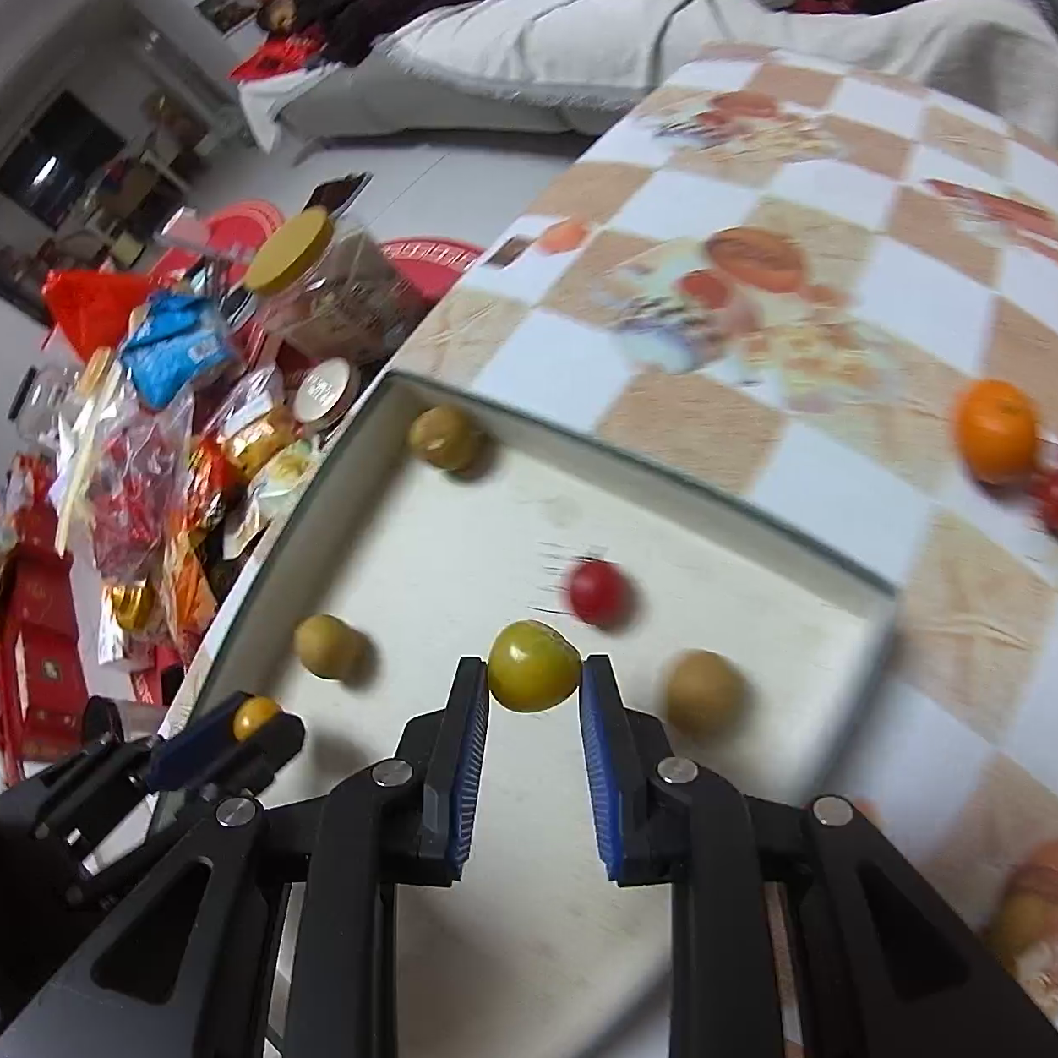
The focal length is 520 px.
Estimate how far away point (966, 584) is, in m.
0.134
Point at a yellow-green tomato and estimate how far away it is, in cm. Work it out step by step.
Pixel: (531, 662)
Endpoints: (498, 636), (562, 700)
Size in pixels = √((562 − 498)² + (700 − 636)²) = 91 px
Actual size ≈ 2.1 cm
Distance from the camera = focal length × actual size ÷ size in pixels = 520 × 2.1 ÷ 91 = 12.0 cm
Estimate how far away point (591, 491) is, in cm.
19.3
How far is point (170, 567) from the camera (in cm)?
41.3
